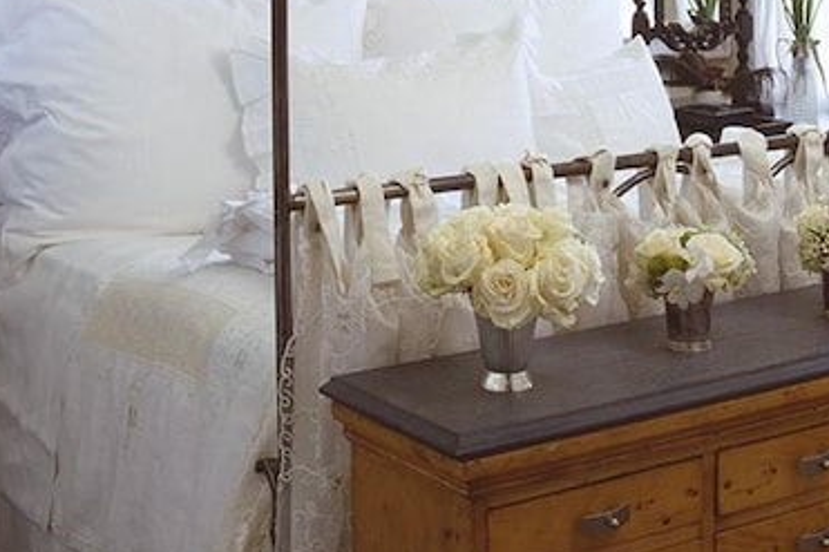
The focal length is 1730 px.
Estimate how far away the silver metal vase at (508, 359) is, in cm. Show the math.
Opposite edges: (492, 321), (492, 393)
Physical size: about 9.0 cm
Size in the image = 393 - 321 = 72 px
Distance = focal length * physical size / size in the image = 1730 * 9.0 / 72 = 216.2 cm
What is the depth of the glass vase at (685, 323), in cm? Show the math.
Opposite edges: (689, 300), (689, 354)
Physical size: about 7.2 cm
Size in the image = 354 - 300 = 54 px
Distance = focal length * physical size / size in the image = 1730 * 7.2 / 54 = 230.7 cm
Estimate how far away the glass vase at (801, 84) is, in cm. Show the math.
Opposite edges: (803, 44), (799, 124)
Physical size: about 21.9 cm
Size in the image = sqrt((803 - 799)^2 + (124 - 44)^2) = 80 px
Distance = focal length * physical size / size in the image = 1730 * 21.9 / 80 = 473.6 cm
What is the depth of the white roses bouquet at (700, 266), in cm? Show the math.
Opposite edges: (633, 267), (753, 267)
Physical size: about 15.9 cm
Size in the image = 753 - 633 = 120 px
Distance = focal length * physical size / size in the image = 1730 * 15.9 / 120 = 229.2 cm
